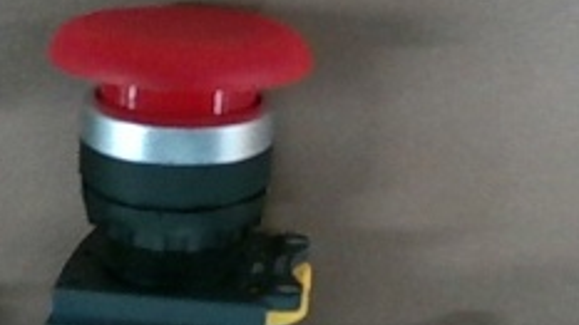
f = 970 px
Operator: Give me the longest visible dimension of the red cap. In millimeters, please.
Robot: Approximately 38 mm.
